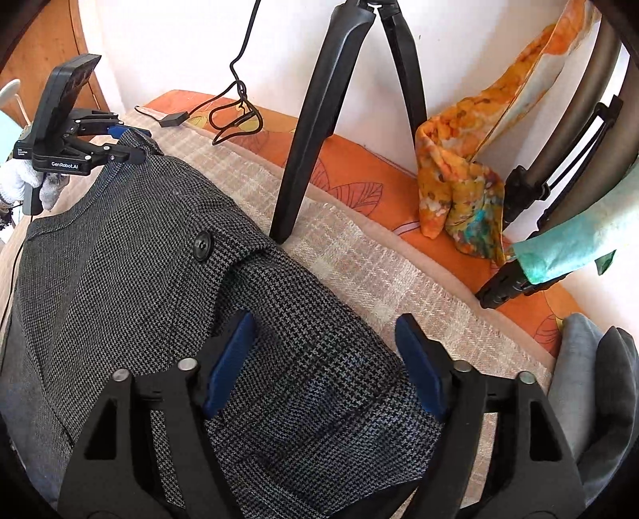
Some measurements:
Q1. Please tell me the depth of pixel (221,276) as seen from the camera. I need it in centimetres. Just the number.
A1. 11.8

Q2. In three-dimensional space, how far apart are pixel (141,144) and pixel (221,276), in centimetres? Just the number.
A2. 20.8

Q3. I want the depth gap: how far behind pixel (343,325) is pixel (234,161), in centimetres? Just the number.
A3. 10.5

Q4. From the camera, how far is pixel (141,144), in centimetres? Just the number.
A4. 19.4

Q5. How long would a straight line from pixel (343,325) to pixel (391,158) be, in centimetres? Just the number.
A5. 17.8

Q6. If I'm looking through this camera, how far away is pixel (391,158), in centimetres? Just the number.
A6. 22.0

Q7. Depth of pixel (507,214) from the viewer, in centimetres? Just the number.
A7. 14.1

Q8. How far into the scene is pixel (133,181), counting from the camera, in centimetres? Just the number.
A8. 17.6

